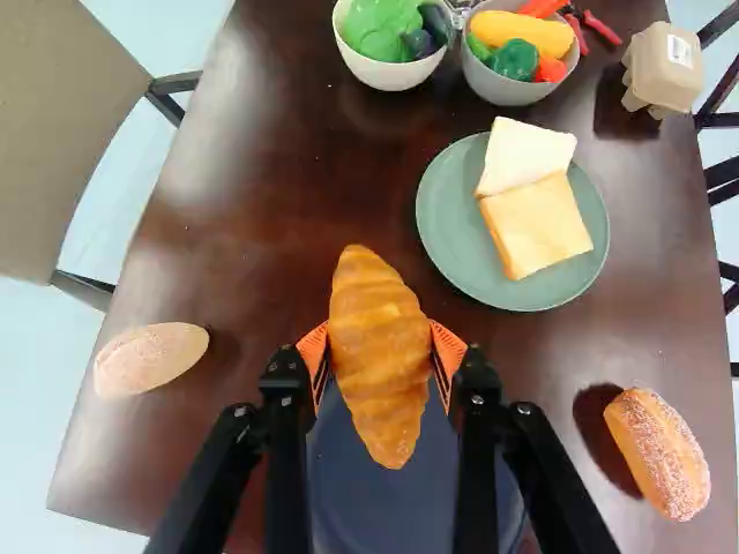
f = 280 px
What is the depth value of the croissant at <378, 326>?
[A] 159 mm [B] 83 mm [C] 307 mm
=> [A]
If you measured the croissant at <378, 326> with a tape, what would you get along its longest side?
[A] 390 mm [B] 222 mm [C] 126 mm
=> [C]
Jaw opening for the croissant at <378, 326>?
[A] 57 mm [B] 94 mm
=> [A]
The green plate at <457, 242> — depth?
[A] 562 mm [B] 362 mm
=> [B]
